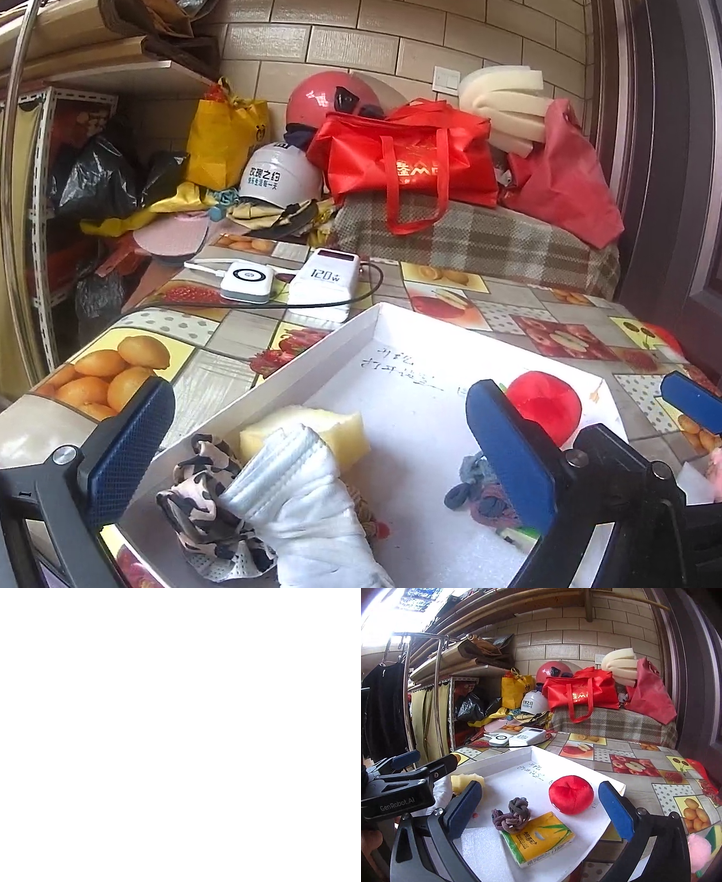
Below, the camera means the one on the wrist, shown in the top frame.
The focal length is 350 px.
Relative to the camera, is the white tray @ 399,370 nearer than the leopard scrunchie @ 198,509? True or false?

false

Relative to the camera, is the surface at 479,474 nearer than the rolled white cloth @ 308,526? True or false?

false

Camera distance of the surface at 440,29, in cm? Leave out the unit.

85.8

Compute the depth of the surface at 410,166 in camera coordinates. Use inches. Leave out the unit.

26.8

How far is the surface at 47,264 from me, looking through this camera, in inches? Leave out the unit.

25.7

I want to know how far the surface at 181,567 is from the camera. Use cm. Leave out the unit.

10.9

